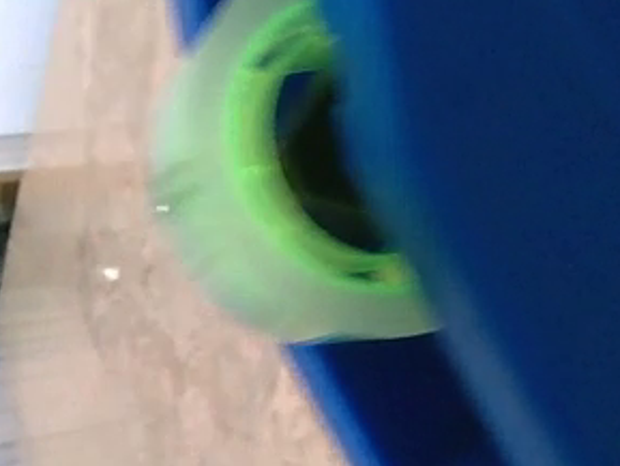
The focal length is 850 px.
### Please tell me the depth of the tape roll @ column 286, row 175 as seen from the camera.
9.3 cm

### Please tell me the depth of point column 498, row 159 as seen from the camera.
8.8 cm

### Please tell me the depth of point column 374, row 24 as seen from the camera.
8.7 cm

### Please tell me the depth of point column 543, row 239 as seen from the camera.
8.8 cm

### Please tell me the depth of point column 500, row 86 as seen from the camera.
8.9 cm

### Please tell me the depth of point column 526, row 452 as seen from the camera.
9.1 cm

